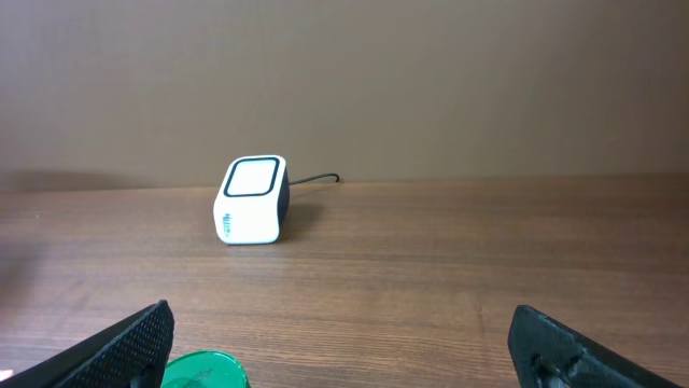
- Could you work out the distance between the surface at 416,336 and the surface at 363,217? I need it in cm. Roughly is fine. Number only.
= 23
- From the viewpoint of this shot, is the surface at 363,217 under 110 cm away? Yes or no?
= Yes
- Depth-wise, which is further back, the surface at 187,83 or the surface at 528,237?
= surface at 187,83
- quick q: the surface at 620,80 under 26 cm from the cam? Yes or no?
= No
- Distance of the surface at 39,192 from the lens? I need it in cm. Roughly is fine. Number only.
= 75
- Tell me how much more distant the surface at 54,155 is than the surface at 416,336. I need it in cm. Roughly is fine. Number only.
= 40
